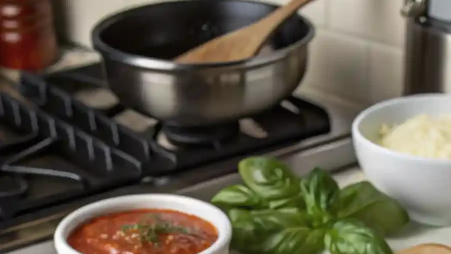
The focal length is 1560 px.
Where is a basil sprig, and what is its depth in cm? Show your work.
Position in the image: (308, 216)
Endpoints: (213, 198), (397, 230)
Span in the image = sqrt((397 - 213)^2 + (230 - 198)^2) = 187 px
True span: about 13.2 cm
Distance from the camera = focal length * true span / span in the image = 1560 * 13.2 / 187 = 110.1 cm
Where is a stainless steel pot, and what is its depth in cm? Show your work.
Position in the image: (198, 84)
Endpoints: (101, 55), (305, 65)
Span in the image = sqrt((305 - 101)^2 + (65 - 55)^2) = 204 px
True span: about 15.8 cm
Distance from the camera = focal length * true span / span in the image = 1560 * 15.8 / 204 = 120.8 cm
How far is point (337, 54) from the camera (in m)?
1.388
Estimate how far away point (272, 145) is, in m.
1.236
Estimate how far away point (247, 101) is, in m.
1.192
